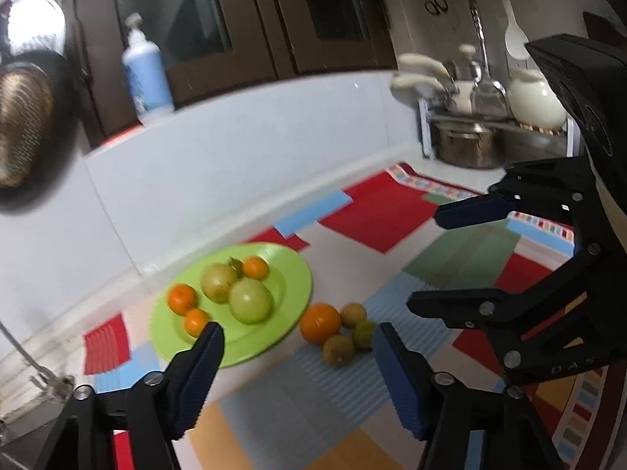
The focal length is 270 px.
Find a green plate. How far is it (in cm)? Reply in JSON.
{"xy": [288, 282], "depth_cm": 32.5}
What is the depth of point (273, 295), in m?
0.322
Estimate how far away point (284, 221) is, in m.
0.458
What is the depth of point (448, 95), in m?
0.490
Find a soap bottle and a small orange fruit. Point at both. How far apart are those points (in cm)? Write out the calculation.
Soap bottle: pixel (143, 63), depth ≈ 25.4 cm
Small orange fruit: pixel (321, 321), depth ≈ 23.5 cm
Gap in the image plane ≈ 41.1 cm
Depth gap = 25.4 − 23.5 = 1.9 cm
Total distance = √(gap in the image plane² + depth gap²) = √(41.1² + 1.9²) = 41.1 cm
